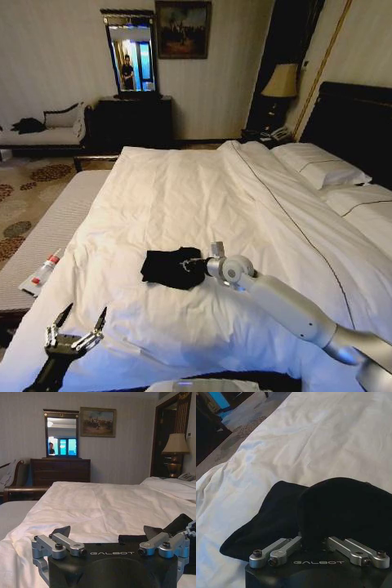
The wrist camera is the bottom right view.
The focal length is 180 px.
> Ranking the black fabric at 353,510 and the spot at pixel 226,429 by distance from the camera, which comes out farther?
The spot at pixel 226,429 is deeper.
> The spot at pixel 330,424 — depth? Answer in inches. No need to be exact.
Its depth is about 18 inches.
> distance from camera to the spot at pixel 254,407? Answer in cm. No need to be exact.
It's roughly 367 centimetres from the lens.
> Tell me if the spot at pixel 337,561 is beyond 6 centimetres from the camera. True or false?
True
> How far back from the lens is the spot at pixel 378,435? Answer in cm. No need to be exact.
36 centimetres from the camera.
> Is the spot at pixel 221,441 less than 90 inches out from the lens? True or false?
False
